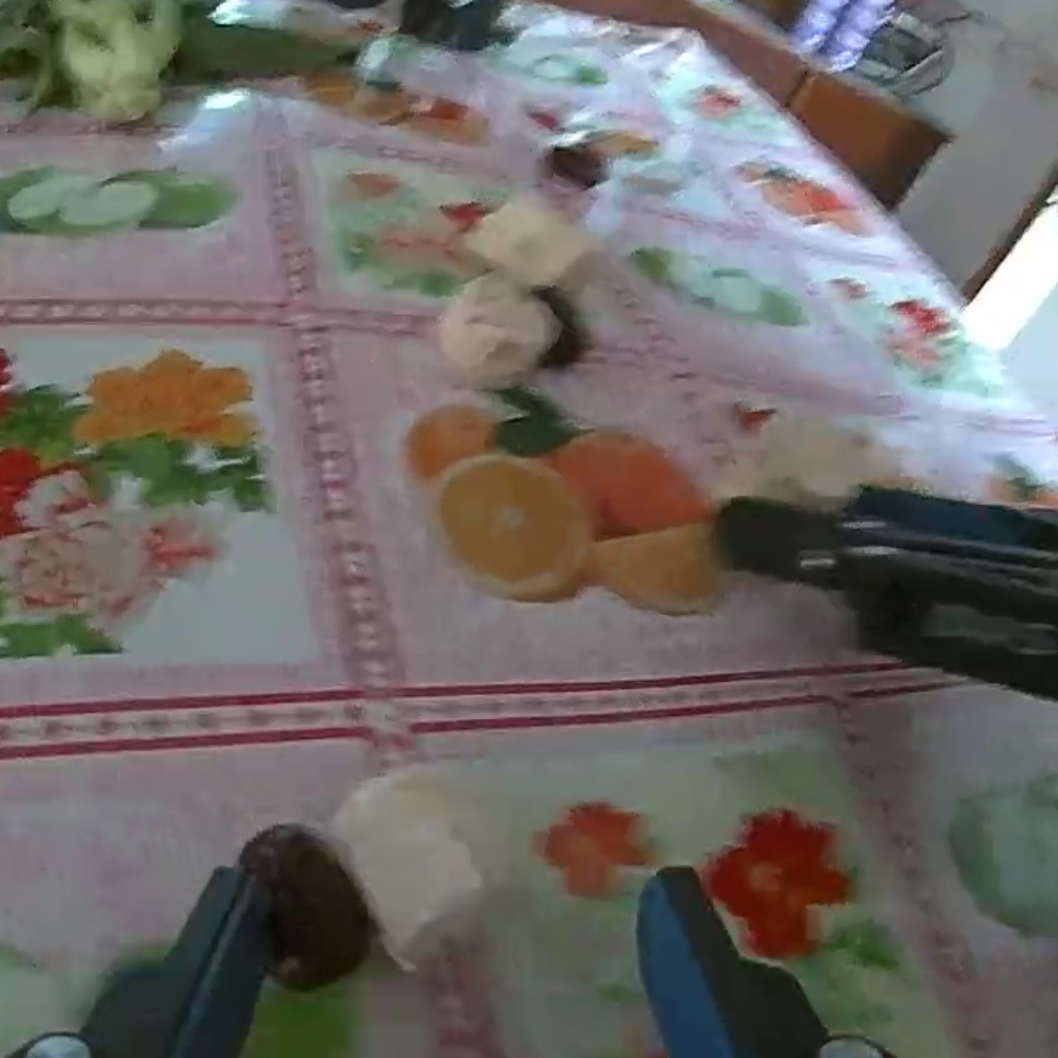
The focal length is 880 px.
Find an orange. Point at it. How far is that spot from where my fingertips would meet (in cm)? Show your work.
Where the fingertips would meet: at (448, 888), depth ≈ 13.1 cm
Orange: at (513, 523), depth ≈ 20.7 cm
Ahead = object depth − fingertip depth = 20.7 − 13.1 = 7.6 cm
Right of the fingertips ≈ 1.5 cm
Down from the fingertips ≈ -6.7 cm
Straight-line distance = √(ahead² + right² + down²) = √(7.6² + 1.5² + (-6.7)²) = 10.2 cm
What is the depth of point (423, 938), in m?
0.127
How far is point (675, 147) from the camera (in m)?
0.413
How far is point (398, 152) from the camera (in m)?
0.306
